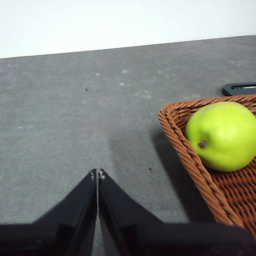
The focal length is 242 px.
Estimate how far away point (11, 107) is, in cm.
46.2
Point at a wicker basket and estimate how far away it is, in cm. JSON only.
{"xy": [221, 181], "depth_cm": 26.0}
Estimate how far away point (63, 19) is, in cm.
67.8
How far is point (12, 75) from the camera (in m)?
0.608
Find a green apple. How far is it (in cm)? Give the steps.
Pixel: (224, 136)
Opposite edges: (204, 106), (247, 164)
Size in the image = √((247 - 204)² + (164 - 106)²) = 72 px
Actual size ≈ 7.1 cm
Distance = focal length × actual size / size in the image = 242 × 7.1 / 72 = 23.9 cm
